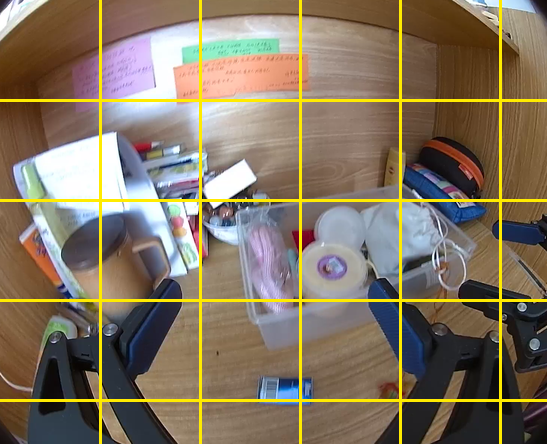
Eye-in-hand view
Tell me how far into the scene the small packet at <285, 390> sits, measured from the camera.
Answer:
Somewhere near 6 in.
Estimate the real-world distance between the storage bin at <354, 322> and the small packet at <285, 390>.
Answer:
About 4 in, straight-line.
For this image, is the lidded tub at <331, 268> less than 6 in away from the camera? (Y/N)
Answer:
N
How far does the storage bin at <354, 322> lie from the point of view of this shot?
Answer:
Looks like 8 in.
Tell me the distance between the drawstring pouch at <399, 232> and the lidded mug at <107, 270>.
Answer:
Roughly 12 in.
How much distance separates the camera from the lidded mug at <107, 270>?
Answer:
Looks like 7 in.
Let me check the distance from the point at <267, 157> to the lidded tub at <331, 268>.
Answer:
Looks like 9 in.
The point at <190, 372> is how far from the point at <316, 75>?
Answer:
Just about 17 in.
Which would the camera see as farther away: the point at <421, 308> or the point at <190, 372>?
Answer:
The point at <421, 308> is farther.
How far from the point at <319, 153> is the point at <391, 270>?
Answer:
Around 9 in.
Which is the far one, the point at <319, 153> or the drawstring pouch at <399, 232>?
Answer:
The point at <319, 153> is deeper.
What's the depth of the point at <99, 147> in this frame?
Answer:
Looks like 6 in.
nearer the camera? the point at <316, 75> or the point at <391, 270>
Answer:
Going with the point at <391, 270>.
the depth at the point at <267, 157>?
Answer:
Estimated at 15 in.
